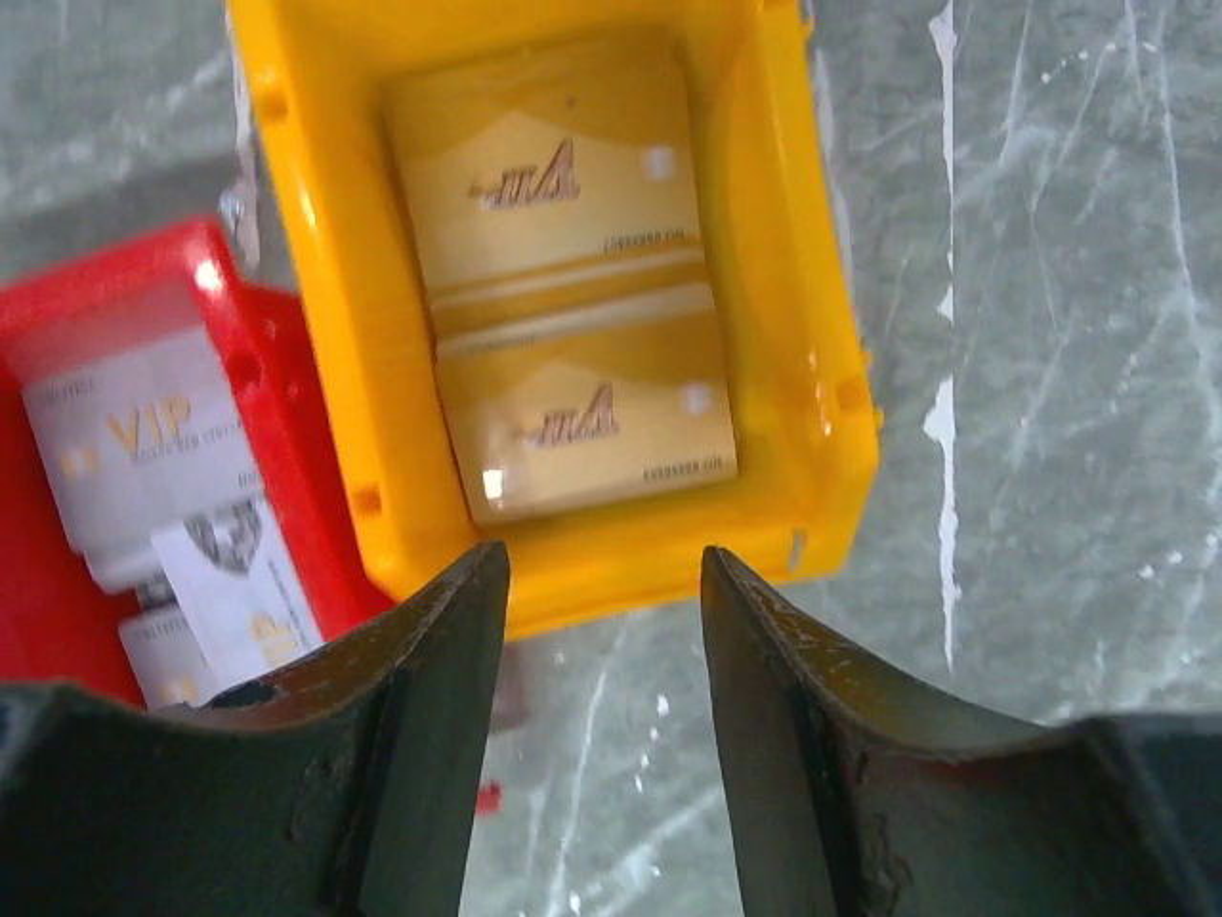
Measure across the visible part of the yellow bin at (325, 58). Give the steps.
Actual span ≈ 11.7 cm
Edges: (312, 329), (833, 240)
Span in pixels = √((833 − 312)² + (329 − 240)²) = 529 px
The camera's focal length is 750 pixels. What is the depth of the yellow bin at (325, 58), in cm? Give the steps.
Depth = focal length × actual span / span in pixels = 750 × 11.7 / 529 = 16.6 cm
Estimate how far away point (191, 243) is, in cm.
16.3
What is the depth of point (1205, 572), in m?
0.256
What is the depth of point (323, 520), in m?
0.174
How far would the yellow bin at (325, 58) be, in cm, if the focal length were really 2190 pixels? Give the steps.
Depth = focal length × actual span / span in pixels = 2190 × 11.7 / 529 = 48.4 cm
